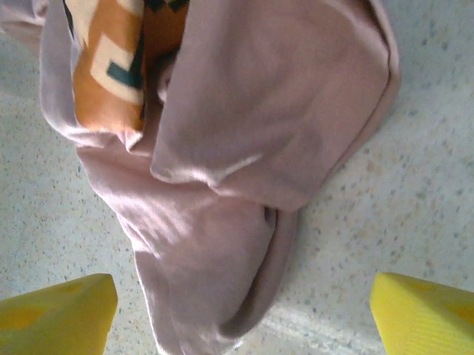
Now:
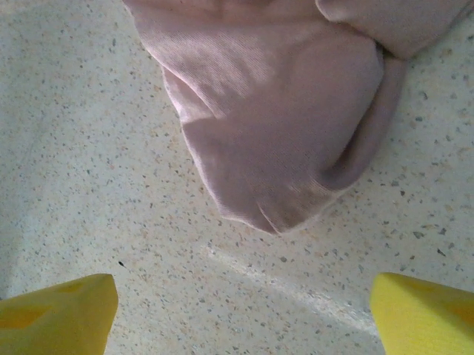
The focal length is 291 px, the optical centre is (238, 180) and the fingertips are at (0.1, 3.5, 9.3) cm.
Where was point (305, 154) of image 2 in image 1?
[211, 310]
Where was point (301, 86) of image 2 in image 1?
[211, 241]
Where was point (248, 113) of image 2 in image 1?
[176, 257]
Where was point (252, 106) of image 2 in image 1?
[179, 251]
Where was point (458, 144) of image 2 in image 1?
[348, 272]
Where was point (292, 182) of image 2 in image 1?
[203, 333]
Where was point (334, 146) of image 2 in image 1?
[232, 302]
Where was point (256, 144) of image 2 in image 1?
[181, 289]
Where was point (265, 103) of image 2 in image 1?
[187, 251]
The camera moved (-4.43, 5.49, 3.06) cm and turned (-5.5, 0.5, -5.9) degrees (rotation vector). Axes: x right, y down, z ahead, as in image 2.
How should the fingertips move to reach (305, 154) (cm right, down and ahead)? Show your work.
Same point in image 1: (211, 310)
Lens distortion: small
Corrected for the turn = (211, 310) rotated by (5.5, -0.5, 5.9) degrees = (198, 275)
Disparity in y = 275 - 154 = 121 px
Pixels from centre = 275 - 180 = 95 px
Depth = (focal length × move down - pixels from centre × move ahead) / disparity = (291 × 5.49 - 95 × 3.06) / 121 = (1597.59 - 290.7) / 121 = 1306.89 / 121 = 10.8 cm
Right of the camera = (x - centre x) × depth / focal length = (305 - 238) × 10.8 / 291 = 2.5 cm
Down from the camera = (y - centre y) × depth / focal length = (154 - 180) × 10.8 / 291 = -1.0 cm
From the fingertips = (right, down, depth) - fingertips = (2.5, -1.0, 10.8) - (0.1, 3.5, 9.3) = (2.4, -4.5, 1.5) cm
Between the fingers? no
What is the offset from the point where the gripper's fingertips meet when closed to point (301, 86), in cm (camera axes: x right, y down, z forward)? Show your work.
Same point in image 1: (211, 241)
Lens distortion: small
Corrected for the turn = (211, 241) rotated by (5.5, -0.5, 5.9) degrees = (204, 209)
Disparity in y = 209 - 86 = 123 px
Pixels from centre = 209 - 180 = 29 px
Depth = (focal length × move down - pixels from centre × move ahead) / disparity = (291 × 5.49 - 29 × 3.06) / 123 = (1597.59 - 88.74) / 123 = 1508.85 / 123 = 12.3 cm
Right of the camera = (x - centre x) × depth / focal length = (301 - 238) × 12.3 / 291 = 2.7 cm
Down from the camera = (y - centre y) × depth / focal length = (86 - 180) × 12.3 / 291 = -4.0 cm
From the fingertips = (right, down, depth) - fingertips = (2.7, -4.0, 12.3) - (0.1, 3.5, 9.3) = (2.6, -7.5, 3.0) cm
Between the fingers? no
